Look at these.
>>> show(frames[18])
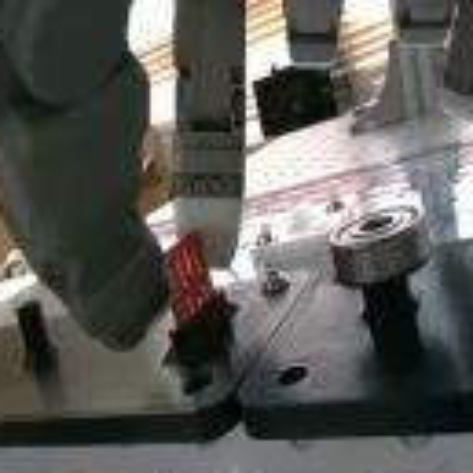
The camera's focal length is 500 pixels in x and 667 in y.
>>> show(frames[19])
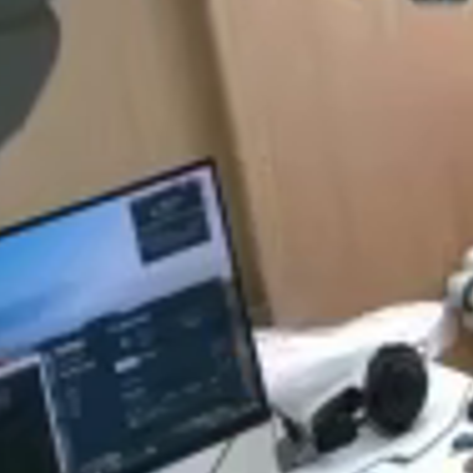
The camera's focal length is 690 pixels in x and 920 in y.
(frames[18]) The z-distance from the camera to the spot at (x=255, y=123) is 295 cm.
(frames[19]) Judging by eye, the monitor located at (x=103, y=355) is 110 cm from the camera.
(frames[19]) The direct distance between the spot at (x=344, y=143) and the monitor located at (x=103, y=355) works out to 188 cm.
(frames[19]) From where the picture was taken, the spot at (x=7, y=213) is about 277 cm away.
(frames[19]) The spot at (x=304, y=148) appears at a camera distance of 277 cm.
